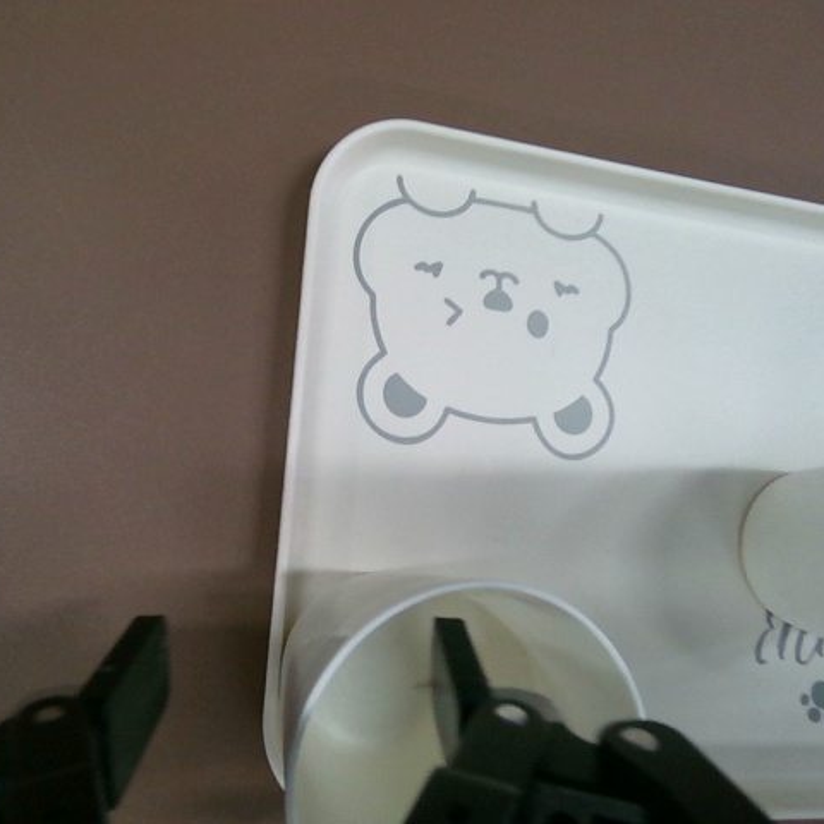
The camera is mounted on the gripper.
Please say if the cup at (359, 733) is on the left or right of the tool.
Right
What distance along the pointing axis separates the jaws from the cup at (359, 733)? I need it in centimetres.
4.0 centimetres
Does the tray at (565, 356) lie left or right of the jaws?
Right
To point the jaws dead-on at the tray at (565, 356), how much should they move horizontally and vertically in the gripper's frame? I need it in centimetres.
Right by 9.0 centimetres; up by 7.8 centimetres
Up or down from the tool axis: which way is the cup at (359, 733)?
Down
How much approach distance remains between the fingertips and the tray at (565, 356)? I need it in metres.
0.077 metres
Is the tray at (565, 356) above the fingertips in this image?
Yes
